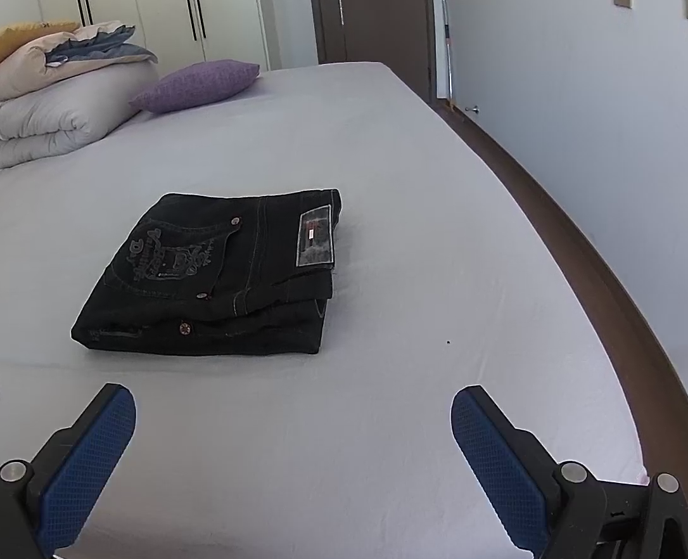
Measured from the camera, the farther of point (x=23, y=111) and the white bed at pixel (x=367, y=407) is point (x=23, y=111).
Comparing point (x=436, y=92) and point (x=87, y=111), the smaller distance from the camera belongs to point (x=87, y=111).
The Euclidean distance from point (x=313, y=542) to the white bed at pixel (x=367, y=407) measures 13.4 cm.
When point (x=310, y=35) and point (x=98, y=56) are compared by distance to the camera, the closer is point (x=98, y=56).
